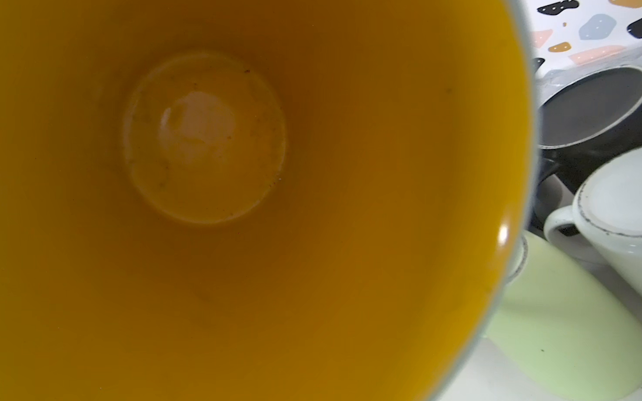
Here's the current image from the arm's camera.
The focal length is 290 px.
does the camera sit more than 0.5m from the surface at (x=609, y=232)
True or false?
false
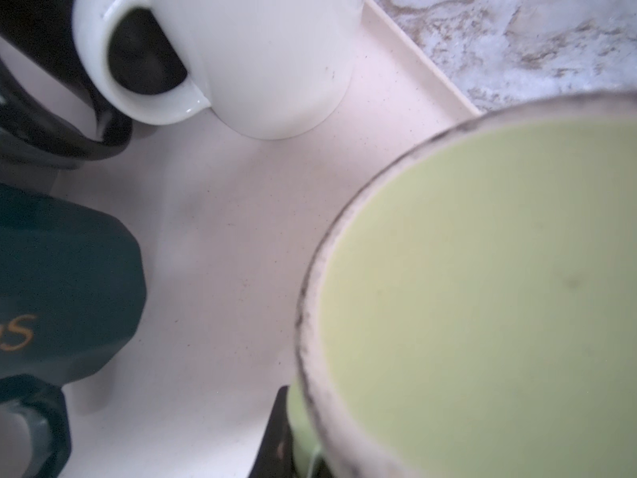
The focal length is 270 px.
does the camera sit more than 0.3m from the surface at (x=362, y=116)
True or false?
false
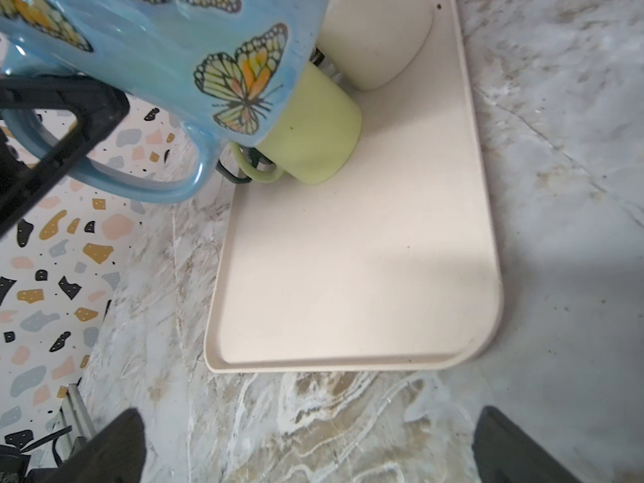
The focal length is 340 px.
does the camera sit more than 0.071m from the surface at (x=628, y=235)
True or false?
true
